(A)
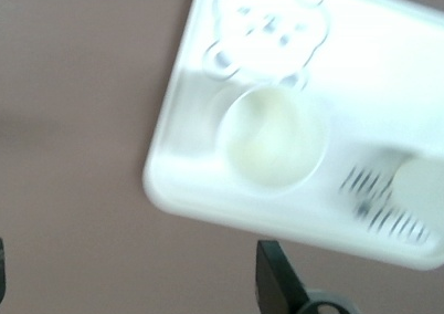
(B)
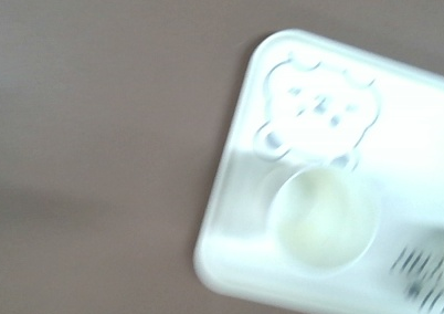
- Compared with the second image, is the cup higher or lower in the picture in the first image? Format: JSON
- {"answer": "higher"}
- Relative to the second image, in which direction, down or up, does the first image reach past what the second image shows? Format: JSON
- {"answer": "down"}
